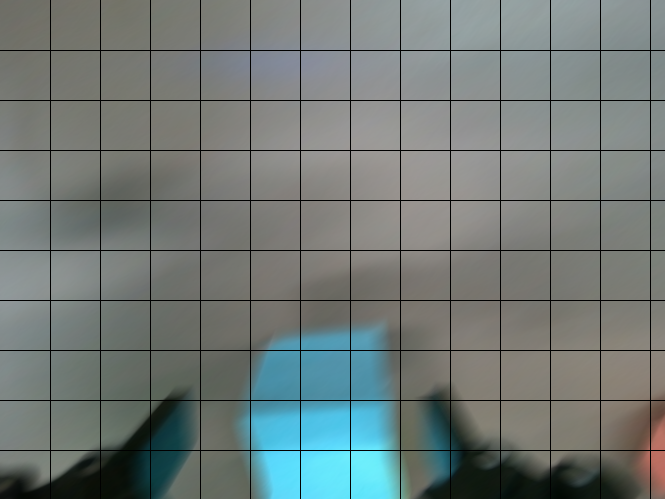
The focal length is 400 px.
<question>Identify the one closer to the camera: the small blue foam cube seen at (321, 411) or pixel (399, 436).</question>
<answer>The small blue foam cube seen at (321, 411)</answer>
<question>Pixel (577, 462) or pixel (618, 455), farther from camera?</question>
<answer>Pixel (618, 455)</answer>
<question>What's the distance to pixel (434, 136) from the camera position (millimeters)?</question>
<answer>Approximately 177 millimetres</answer>
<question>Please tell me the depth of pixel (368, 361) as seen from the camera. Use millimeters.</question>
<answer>Approximately 175 millimetres</answer>
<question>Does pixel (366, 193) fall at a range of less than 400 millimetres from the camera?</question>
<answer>Yes</answer>
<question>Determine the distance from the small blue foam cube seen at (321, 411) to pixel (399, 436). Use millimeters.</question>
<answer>Approximately 119 millimetres</answer>
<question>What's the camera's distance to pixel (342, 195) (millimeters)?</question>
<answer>Approximately 188 millimetres</answer>
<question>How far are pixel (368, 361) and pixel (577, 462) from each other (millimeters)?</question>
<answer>Approximately 89 millimetres</answer>
